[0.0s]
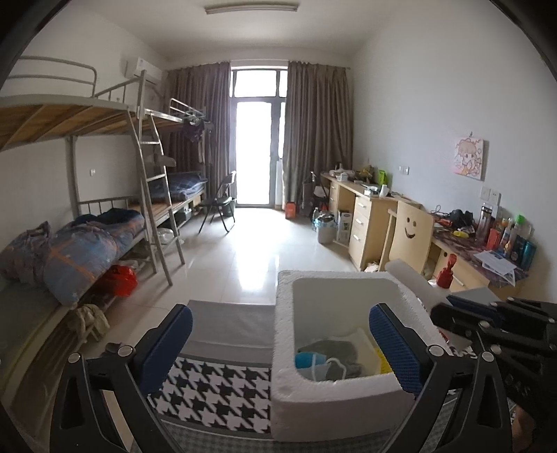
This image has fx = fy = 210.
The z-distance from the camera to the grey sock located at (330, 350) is 0.3 m.
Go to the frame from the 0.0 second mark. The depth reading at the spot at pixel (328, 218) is 2.5 m.
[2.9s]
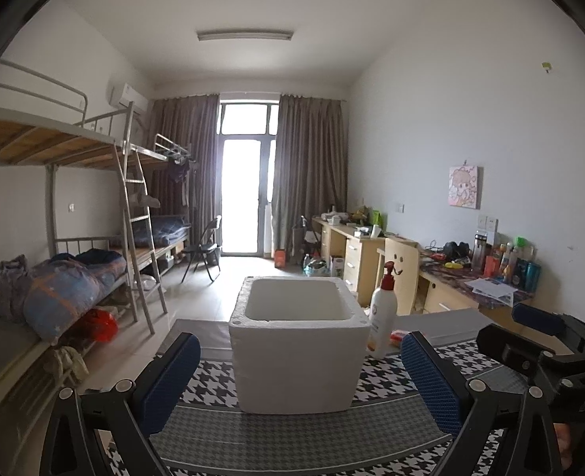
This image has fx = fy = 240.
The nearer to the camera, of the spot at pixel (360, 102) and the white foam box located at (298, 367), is the white foam box located at (298, 367).
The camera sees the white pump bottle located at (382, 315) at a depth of 0.4 m.
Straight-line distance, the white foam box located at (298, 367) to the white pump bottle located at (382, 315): 0.2 m.
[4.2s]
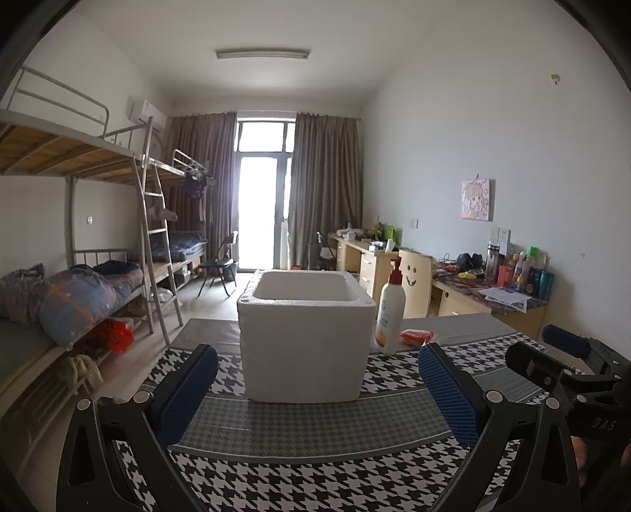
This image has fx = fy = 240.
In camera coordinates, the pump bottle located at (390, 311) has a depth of 0.5 m.
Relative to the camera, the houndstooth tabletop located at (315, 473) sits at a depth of 0.2 m.
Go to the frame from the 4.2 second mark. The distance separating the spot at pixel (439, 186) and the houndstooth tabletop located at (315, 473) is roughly 2.2 m.
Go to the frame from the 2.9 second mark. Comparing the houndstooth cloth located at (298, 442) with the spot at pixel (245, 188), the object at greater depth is the spot at pixel (245, 188).
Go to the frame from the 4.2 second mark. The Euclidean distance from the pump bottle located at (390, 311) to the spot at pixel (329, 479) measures 0.3 m.
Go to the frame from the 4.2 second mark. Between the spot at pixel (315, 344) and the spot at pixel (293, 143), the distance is 3.9 m.
